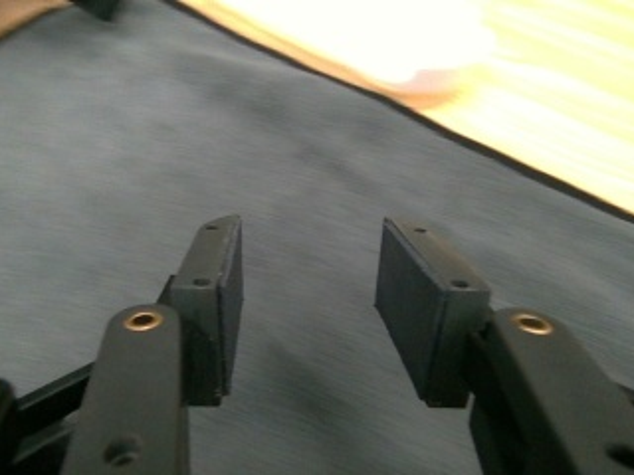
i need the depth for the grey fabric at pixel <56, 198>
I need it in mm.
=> 167
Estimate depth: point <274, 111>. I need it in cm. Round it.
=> 21
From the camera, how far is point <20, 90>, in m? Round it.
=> 0.20
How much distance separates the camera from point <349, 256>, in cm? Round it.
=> 17
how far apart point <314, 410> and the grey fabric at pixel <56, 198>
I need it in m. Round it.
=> 0.13
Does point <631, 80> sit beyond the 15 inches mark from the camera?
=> no
